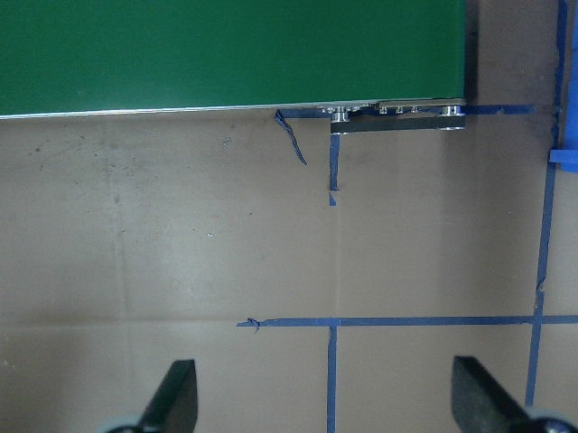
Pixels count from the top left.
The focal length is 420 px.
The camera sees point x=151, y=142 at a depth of 46.3 cm.
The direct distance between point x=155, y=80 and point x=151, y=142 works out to 9.6 cm.
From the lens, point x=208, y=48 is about 37.9 cm away.
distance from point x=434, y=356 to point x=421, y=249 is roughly 13.3 cm
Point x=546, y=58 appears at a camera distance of 44.1 cm.
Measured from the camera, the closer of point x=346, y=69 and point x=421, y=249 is point x=346, y=69.
